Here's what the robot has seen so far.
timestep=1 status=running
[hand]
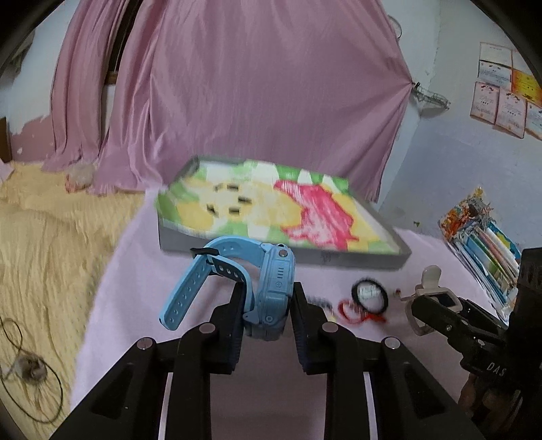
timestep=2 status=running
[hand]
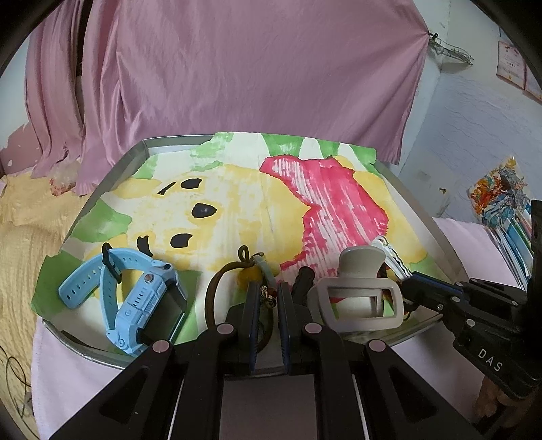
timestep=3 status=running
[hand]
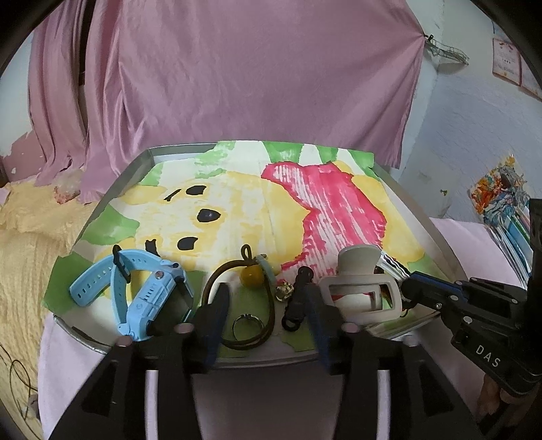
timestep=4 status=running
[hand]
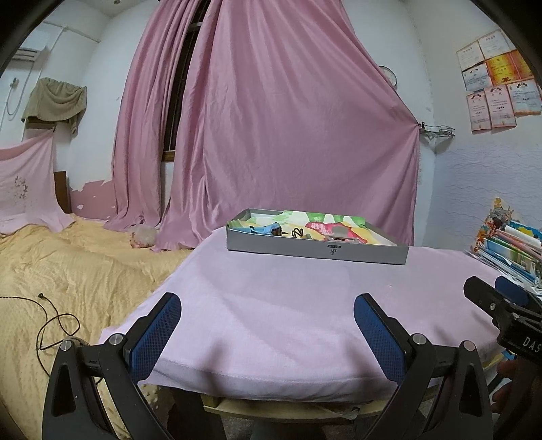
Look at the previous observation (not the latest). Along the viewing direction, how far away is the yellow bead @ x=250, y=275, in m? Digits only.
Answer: 0.138
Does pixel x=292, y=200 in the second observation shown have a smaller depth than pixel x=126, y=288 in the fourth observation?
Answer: yes
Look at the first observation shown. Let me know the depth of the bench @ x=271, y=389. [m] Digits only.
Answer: 0.120
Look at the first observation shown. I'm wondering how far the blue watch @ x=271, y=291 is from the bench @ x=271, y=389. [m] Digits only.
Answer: 0.088
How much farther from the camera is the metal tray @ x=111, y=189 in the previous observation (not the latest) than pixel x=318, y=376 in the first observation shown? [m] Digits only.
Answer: 0.032
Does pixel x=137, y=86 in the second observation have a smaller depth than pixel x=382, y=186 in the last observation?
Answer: yes
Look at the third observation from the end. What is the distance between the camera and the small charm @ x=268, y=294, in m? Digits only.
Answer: 0.127
